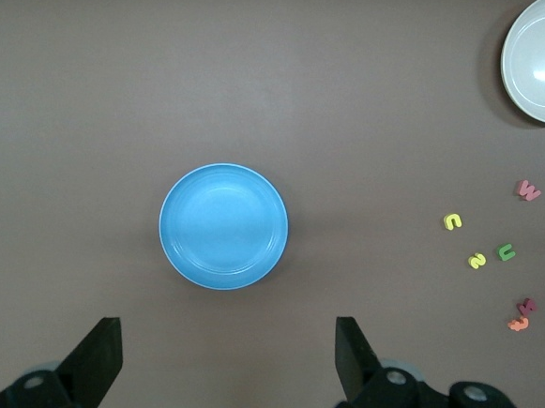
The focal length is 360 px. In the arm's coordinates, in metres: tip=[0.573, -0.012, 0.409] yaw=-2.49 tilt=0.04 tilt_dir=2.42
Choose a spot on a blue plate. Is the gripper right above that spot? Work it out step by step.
Blue plate: at (223, 215)
Going straight down, the gripper lands at: (244, 193)
Error right in the image ≈ -0.033 m
Error up in the image ≈ -0.033 m
Image right, in the arm's axes = (cos(yaw), sin(yaw)) = (cos(-2.49), sin(-2.49)) = (-0.795, -0.606)
Image up, in the arm's axes = (-sin(yaw), cos(yaw)) = (0.606, -0.795)
Move = error right × image right + error up × image up = -0.033 × (-0.795, -0.606) + (-0.033) × (0.606, -0.795) = (0.006, 0.046) m
Target = tip + move = (0.573, -0.012) + (0.006, 0.046) = (0.579, 0.034) m
Distance to move = √(0.006² + 0.046²) = 0.046 m
Lined up (within 0.02 m)? 0.046 ≥ 0.02, so no
